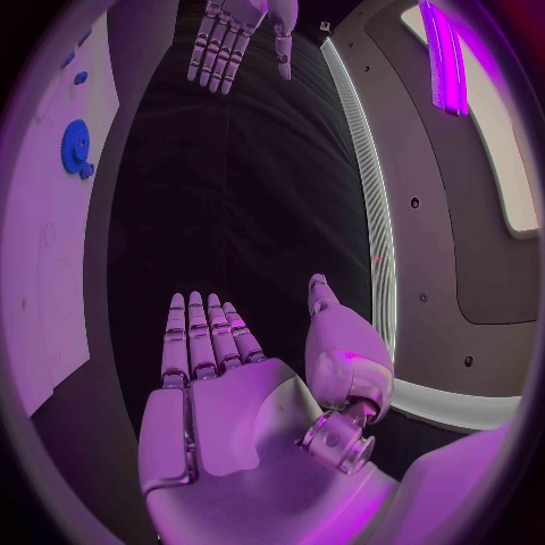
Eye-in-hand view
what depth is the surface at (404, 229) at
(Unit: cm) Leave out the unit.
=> 97.6
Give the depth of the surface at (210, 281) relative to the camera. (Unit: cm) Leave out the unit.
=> 53.8
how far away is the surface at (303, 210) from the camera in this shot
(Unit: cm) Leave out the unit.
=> 81.1
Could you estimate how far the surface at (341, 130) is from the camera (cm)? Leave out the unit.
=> 117.5
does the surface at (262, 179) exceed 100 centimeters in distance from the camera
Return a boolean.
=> False
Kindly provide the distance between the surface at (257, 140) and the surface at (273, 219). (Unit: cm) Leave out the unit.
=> 36.0
